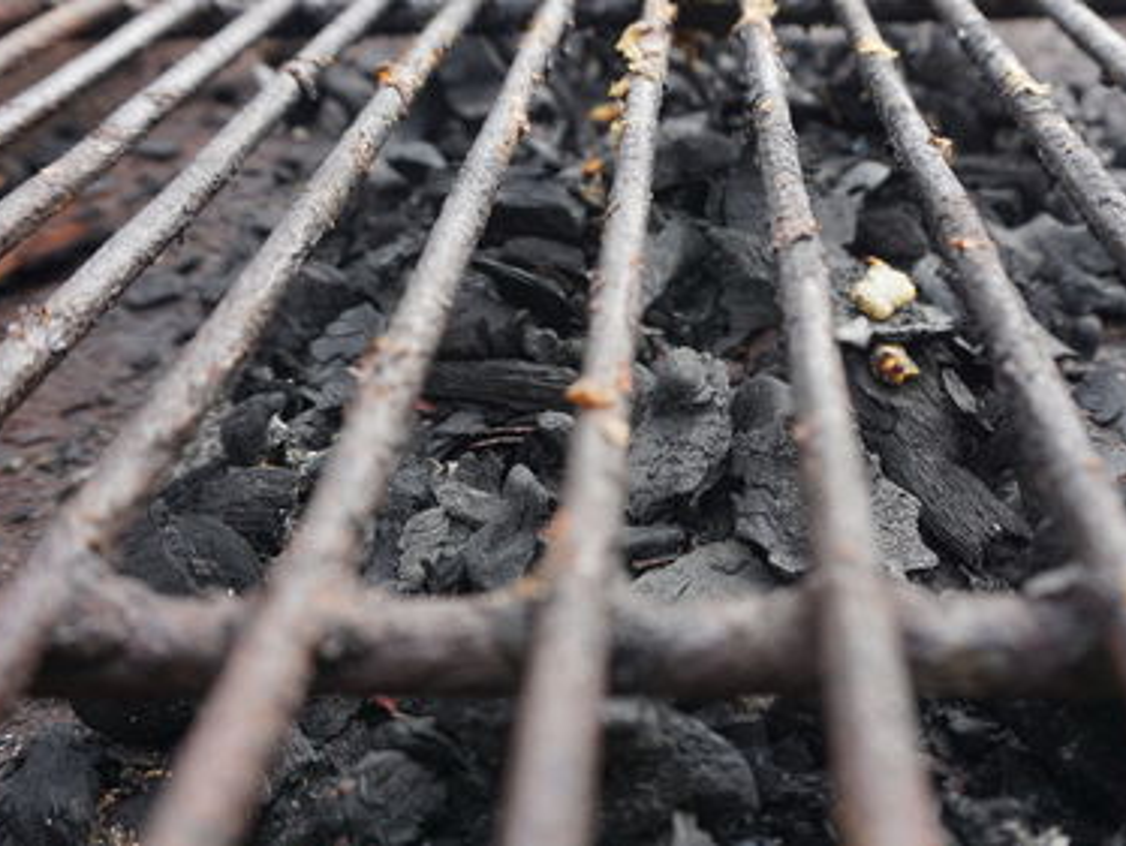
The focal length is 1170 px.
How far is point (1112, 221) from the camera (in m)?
0.252
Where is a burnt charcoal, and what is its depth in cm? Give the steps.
Location: (787, 498)
Edges: (733, 416), (910, 570)
Size in pixels = sqrt((910 - 733)^2 + (570 - 416)^2) = 235 px
Actual size ≈ 5.3 cm
Depth = focal length * actual size / size in pixels = 1170 * 5.3 / 235 = 26.4 cm
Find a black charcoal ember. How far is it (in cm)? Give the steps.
Location: (934, 462)
Edges: (859, 359), (992, 549)
Size in pixels = sqrt((992 - 859)^2 + (549 - 359)^2) = 232 px
Actual size ≈ 5.4 cm
Depth = focal length * actual size / size in pixels = 1170 * 5.4 / 232 = 27.2 cm
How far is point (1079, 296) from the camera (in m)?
0.358
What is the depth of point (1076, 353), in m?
0.335
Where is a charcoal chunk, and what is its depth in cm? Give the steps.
Location: (678, 432)
Edges: (651, 519), (702, 353)
Size in pixels = sqrt((702 - 651)^2 + (519 - 353)^2) = 174 px
Actual size ≈ 4.2 cm
Depth = focal length * actual size / size in pixels = 1170 * 4.2 / 174 = 28.2 cm
